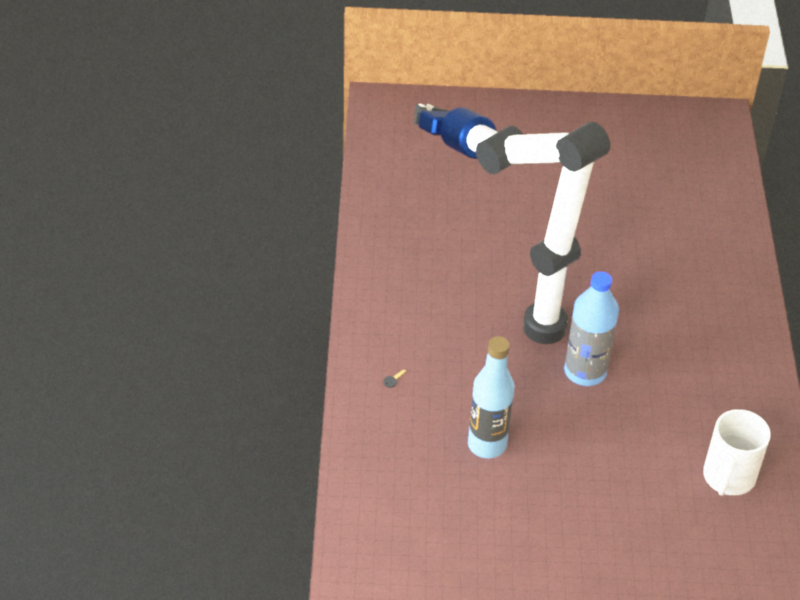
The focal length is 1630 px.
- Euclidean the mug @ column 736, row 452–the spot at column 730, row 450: 1 cm
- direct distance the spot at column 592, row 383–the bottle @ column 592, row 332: 12 cm
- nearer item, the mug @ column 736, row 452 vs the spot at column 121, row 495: The mug @ column 736, row 452
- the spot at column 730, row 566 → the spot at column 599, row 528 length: 20 cm
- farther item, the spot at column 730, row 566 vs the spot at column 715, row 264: The spot at column 715, row 264
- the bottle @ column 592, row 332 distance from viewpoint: 252 cm
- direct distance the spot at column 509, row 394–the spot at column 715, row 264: 58 cm
